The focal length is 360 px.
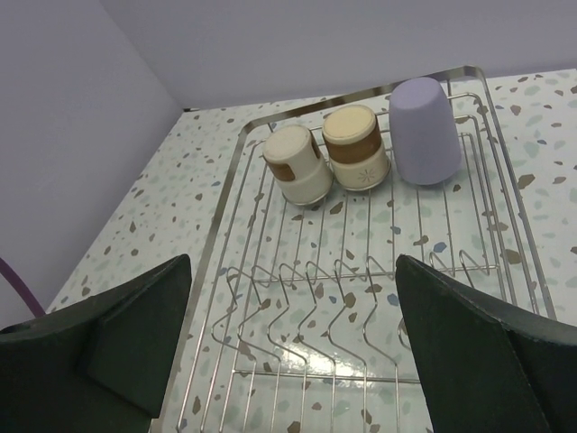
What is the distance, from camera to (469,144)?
1.543 ft

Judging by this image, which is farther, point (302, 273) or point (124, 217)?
point (124, 217)

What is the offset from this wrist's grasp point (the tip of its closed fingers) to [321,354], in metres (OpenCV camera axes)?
(0.029, 0.126, 0.237)

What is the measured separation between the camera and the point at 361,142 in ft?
1.341

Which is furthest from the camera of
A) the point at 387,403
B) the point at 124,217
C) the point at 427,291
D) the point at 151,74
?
the point at 151,74

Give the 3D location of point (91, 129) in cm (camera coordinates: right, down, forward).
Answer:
(-40.7, -18.5, 70.1)

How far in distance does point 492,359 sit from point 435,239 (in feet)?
1.171

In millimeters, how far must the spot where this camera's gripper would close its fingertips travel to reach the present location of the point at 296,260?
325

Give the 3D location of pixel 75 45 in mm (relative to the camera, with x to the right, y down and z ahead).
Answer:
(-418, -334, 664)

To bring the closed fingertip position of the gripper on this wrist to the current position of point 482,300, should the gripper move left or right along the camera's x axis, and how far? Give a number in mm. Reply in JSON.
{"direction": "right", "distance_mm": 51}

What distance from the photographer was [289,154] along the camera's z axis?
424 mm

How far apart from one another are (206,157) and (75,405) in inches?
26.09

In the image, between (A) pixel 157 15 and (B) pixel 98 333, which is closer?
(B) pixel 98 333

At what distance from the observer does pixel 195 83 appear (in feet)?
2.588

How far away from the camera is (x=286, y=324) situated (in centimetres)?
42.6

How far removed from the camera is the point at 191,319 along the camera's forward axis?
0.484 meters

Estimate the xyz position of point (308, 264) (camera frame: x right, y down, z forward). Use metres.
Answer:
(0.017, 0.055, 0.462)

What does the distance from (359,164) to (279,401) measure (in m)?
0.282

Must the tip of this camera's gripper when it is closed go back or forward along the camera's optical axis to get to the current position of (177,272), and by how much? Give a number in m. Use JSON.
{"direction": "back", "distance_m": 0.018}

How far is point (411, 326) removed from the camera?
0.424 feet

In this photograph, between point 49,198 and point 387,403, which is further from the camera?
point 49,198

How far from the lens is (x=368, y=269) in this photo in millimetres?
420

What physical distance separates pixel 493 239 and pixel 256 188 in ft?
1.161

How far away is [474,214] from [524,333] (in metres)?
0.381

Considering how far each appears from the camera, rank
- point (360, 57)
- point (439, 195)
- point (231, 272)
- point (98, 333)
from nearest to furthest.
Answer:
point (98, 333) < point (439, 195) < point (231, 272) < point (360, 57)

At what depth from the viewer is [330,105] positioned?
63.3 cm

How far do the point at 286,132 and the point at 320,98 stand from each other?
25.2 centimetres
